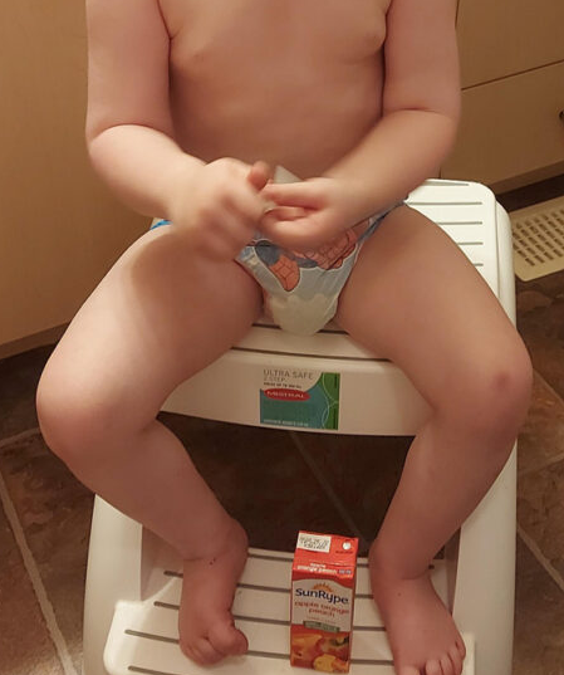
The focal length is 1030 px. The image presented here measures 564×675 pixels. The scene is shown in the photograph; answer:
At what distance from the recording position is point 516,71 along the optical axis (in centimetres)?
126

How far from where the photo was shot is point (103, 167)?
770mm

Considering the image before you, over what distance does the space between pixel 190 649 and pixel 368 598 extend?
0.16 m

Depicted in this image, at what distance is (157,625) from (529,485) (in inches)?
18.2

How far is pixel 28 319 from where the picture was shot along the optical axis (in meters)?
1.15

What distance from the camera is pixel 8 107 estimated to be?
972 mm

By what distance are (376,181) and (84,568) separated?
1.73ft

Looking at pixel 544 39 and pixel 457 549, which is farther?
pixel 544 39

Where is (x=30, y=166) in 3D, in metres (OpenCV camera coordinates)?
(-0.25, -0.17, 1.02)

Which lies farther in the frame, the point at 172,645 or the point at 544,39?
the point at 544,39

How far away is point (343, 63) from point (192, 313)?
0.73ft

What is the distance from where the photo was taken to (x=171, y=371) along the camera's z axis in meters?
0.78

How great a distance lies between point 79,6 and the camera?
938 millimetres

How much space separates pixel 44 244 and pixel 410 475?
497mm

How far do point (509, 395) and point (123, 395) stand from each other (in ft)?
0.92

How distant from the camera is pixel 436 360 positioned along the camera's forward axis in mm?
768

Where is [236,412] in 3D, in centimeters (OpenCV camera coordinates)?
(-4, 6, 85)

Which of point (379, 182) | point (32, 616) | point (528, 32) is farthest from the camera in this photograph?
point (528, 32)

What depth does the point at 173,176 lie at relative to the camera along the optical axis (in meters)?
0.73

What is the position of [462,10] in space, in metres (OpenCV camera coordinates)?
(0.21, -0.37, 1.17)

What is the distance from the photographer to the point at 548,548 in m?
1.06

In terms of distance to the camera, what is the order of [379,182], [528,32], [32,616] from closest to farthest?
[379,182], [32,616], [528,32]

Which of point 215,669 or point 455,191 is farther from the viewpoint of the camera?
point 455,191
